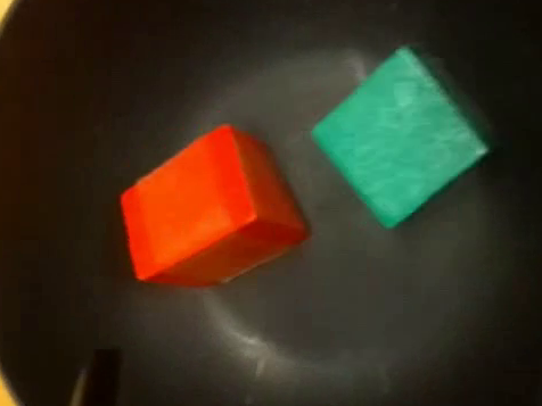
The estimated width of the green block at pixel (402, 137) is three centimetres.
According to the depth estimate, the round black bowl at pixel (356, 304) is twenty-five centimetres from the camera.
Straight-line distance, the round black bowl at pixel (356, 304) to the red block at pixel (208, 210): six centimetres.
